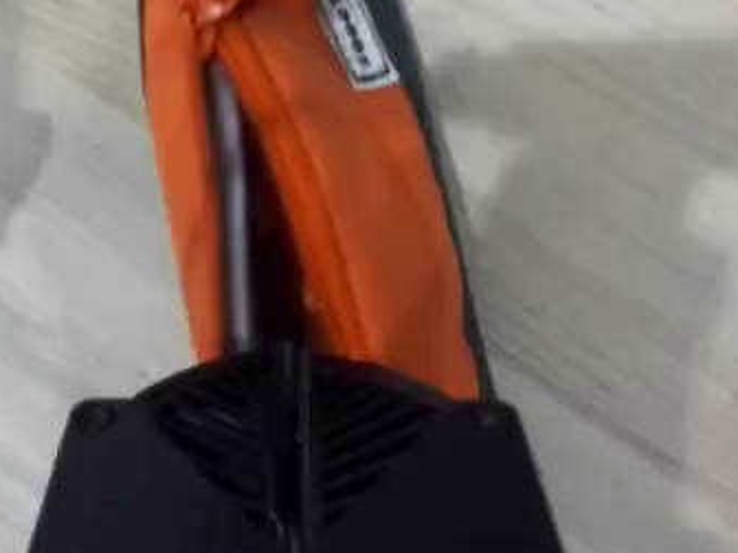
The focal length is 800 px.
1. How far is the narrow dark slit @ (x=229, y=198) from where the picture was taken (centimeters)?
20.2
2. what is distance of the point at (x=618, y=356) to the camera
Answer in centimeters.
28.5
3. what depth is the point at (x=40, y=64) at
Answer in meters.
0.289
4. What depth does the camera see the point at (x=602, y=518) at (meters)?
0.297
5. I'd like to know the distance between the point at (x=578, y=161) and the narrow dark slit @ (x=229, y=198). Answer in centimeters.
12.8
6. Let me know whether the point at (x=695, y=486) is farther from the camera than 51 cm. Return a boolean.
false
